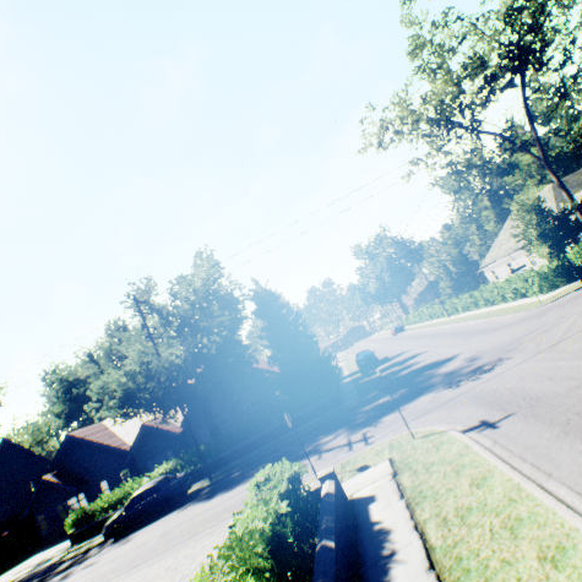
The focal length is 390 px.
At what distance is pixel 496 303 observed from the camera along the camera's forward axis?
33836mm

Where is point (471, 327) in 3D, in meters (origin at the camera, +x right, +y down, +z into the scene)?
(13.60, 2.70, 29.45)

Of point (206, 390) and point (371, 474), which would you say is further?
point (206, 390)

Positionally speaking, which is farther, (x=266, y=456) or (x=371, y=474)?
(x=266, y=456)

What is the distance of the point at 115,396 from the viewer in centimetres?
2583

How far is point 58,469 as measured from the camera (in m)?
37.6

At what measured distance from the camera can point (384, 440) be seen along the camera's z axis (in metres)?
13.7

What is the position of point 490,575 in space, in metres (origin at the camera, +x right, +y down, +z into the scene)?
(2.63, 3.71, 5.34)

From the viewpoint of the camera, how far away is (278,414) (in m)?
26.6

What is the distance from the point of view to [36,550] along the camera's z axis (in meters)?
36.0

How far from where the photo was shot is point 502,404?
11124 millimetres

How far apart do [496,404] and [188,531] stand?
12.3m

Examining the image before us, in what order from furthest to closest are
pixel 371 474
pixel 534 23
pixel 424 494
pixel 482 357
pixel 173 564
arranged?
pixel 534 23, pixel 482 357, pixel 173 564, pixel 371 474, pixel 424 494

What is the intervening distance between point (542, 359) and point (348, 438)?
7963 mm

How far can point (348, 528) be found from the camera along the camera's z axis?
874 centimetres

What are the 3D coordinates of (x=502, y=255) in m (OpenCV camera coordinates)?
(25.96, -4.44, 47.13)

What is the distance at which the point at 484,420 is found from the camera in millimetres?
10747

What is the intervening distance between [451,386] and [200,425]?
87.6ft

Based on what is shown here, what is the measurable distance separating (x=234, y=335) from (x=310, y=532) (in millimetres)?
27706

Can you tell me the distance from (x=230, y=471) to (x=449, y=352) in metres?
14.6

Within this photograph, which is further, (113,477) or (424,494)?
(113,477)

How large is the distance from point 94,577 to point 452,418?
50.0 feet

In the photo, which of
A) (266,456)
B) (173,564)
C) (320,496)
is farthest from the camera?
(266,456)
